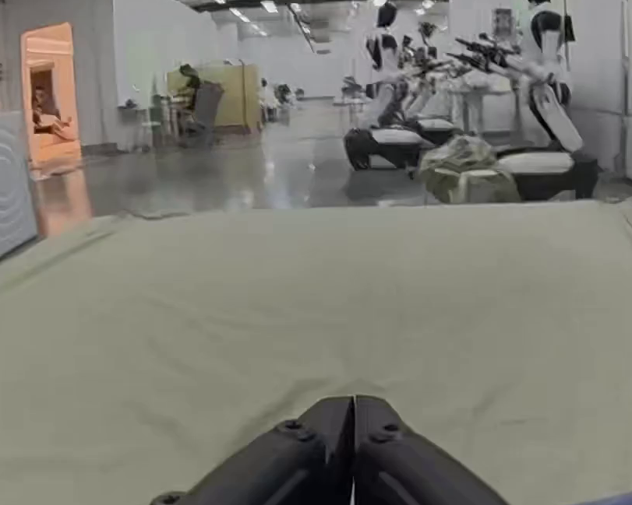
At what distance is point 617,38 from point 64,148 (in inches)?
321.85

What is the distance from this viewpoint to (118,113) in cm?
665.9

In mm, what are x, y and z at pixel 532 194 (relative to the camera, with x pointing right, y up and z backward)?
(1302, 337, -2439)

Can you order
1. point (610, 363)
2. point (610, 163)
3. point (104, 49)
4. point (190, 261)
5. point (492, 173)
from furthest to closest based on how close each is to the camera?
point (104, 49)
point (610, 163)
point (492, 173)
point (190, 261)
point (610, 363)

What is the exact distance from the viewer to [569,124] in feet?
7.901

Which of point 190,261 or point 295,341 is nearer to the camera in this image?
point 295,341

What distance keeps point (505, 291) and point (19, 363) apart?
0.692 m

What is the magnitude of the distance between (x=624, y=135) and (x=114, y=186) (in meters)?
4.892

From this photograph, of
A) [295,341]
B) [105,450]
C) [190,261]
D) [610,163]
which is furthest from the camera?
[610,163]

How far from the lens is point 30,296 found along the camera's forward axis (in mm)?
693

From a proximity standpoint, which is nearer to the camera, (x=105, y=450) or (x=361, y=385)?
(x=105, y=450)

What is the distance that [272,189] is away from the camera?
3763 millimetres

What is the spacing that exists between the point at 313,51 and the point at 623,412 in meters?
8.270

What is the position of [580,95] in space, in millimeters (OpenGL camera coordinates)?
(2523, 1475, -3549)

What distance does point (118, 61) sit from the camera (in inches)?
252.22

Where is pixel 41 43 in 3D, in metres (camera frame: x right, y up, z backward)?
(-4.949, 3.555, -6.315)

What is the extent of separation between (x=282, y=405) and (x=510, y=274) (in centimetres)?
44.4

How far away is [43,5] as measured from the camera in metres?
5.864

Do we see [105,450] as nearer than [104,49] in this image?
Yes

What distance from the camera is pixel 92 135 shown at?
675.6 centimetres

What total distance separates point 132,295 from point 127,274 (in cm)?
10.4

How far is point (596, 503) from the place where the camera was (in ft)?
0.842

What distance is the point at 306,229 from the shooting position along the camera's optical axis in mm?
989
